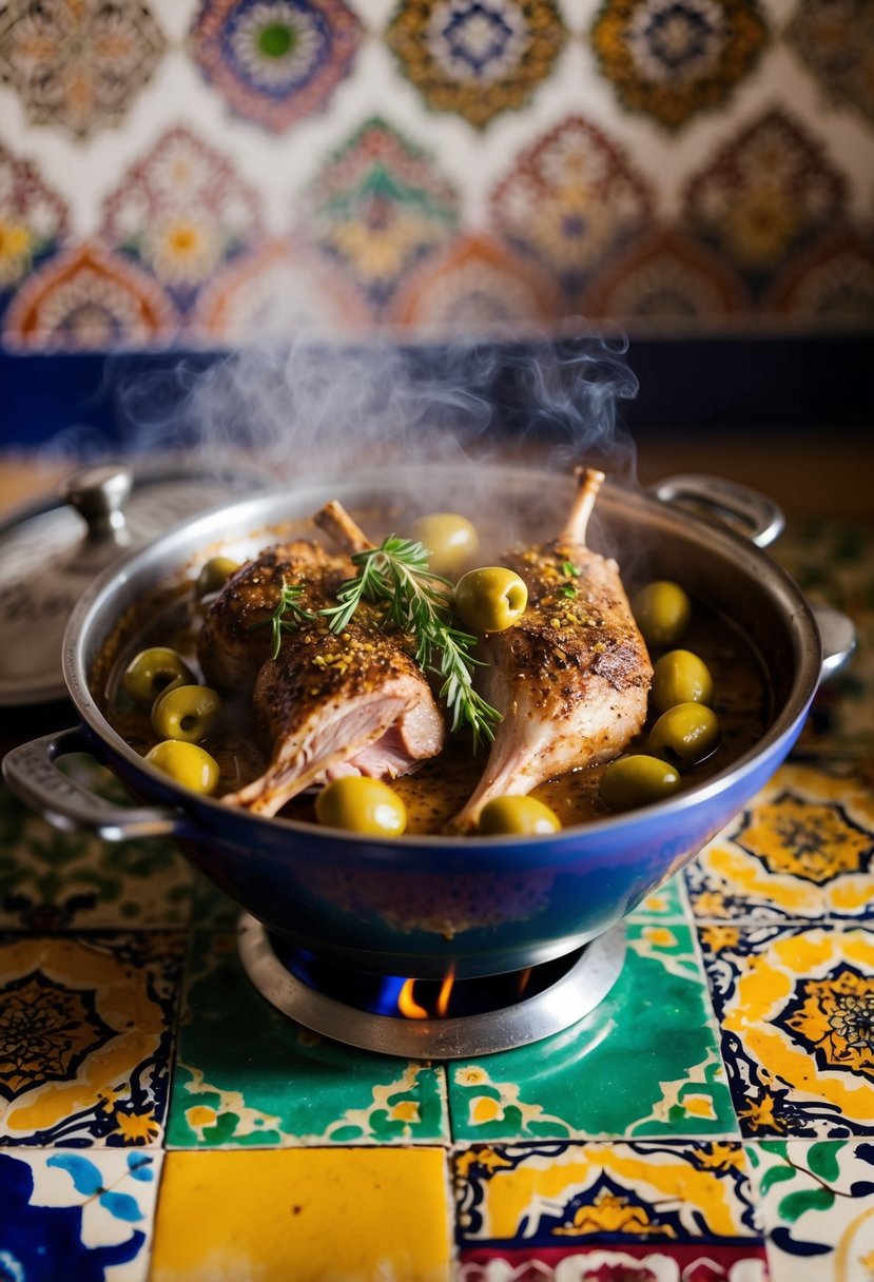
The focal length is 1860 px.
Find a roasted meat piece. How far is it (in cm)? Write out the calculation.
Pixel: (560, 665)
Edges: (473, 827), (601, 473)
Size in pixels = √((601 - 473)² + (827 - 473)²) = 376 px
True size ≈ 12.6 cm
Depth = focal length · true size / size in pixels = 1860 · 12.6 / 376 = 62.3 cm
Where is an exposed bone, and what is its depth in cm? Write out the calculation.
Pixel: (582, 505)
Edges: (571, 542), (593, 468)
Size in pixels = √((593 - 571)² + (542 - 468)²) = 77 px
True size ≈ 2.9 cm
Depth = focal length · true size / size in pixels = 1860 · 2.9 / 77 = 70.1 cm
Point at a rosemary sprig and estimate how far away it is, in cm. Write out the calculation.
Pixel: (421, 619)
Edges: (367, 550), (492, 737)
Size in pixels = √((492 - 367)² + (737 - 550)²) = 225 px
True size ≈ 7.7 cm
Depth = focal length · true size / size in pixels = 1860 · 7.7 / 225 = 63.7 cm
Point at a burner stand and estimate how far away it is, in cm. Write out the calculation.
Pixel: (438, 1028)
Edges: (253, 983), (595, 1005)
Size in pixels = √((595 - 253)² + (1005 - 983)²) = 343 px
True size ≈ 11.7 cm
Depth = focal length · true size / size in pixels = 1860 · 11.7 / 343 = 63.4 cm
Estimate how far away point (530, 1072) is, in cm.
62.0
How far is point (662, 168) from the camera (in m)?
0.920
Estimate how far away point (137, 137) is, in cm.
90.3
